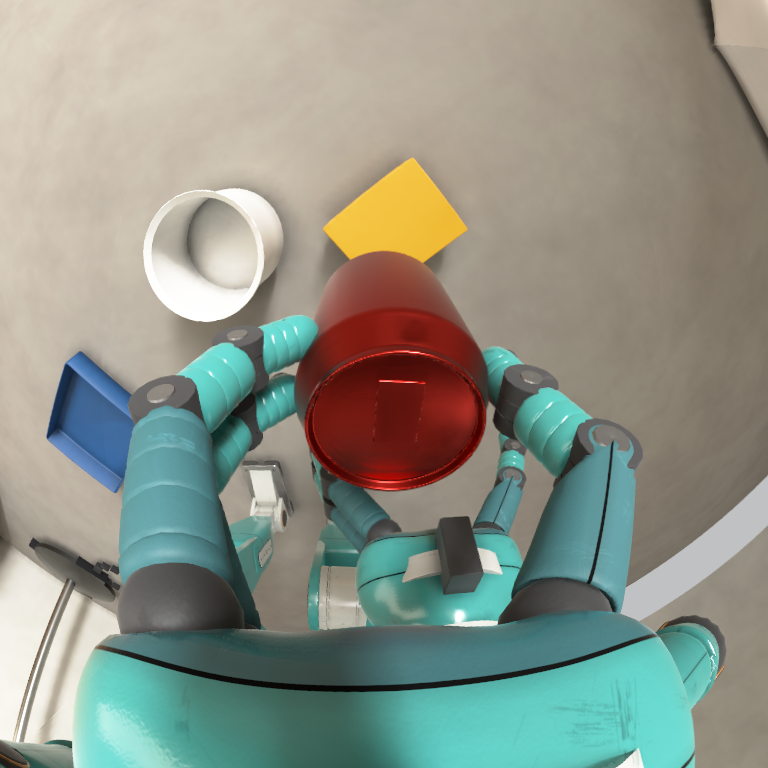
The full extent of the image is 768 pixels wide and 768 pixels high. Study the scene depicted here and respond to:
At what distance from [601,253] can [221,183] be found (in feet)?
2.318

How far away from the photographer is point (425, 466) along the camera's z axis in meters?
0.125

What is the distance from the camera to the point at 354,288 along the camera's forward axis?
129mm

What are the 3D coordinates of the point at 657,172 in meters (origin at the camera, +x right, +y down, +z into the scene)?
(0.550, -0.425, 0.484)

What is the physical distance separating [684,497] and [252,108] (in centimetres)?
186.0

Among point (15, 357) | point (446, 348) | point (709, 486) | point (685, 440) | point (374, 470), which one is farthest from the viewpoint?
point (709, 486)

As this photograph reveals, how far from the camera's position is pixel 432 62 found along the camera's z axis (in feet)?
1.325

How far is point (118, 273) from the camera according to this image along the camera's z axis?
0.548 metres

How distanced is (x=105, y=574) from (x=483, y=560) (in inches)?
76.20

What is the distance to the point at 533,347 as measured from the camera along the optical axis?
686 mm

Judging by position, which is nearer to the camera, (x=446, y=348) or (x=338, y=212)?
(x=446, y=348)

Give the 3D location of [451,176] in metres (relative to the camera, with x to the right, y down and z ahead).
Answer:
(0.110, -0.338, 0.511)

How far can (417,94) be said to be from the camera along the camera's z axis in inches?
17.14

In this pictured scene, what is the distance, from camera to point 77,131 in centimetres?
38.0

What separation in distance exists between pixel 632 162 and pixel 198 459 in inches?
31.28

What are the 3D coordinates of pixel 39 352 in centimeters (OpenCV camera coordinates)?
(-87.8, -8.0, 61.2)

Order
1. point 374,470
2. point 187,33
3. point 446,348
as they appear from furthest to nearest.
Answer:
point 187,33 > point 374,470 > point 446,348

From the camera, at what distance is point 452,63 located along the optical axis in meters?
0.404

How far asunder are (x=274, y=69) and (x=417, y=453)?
2.028 ft

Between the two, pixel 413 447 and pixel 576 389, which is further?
pixel 576 389

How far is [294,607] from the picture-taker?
127.1cm

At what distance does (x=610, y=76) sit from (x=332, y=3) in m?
0.503

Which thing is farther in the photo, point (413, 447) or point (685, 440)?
point (685, 440)
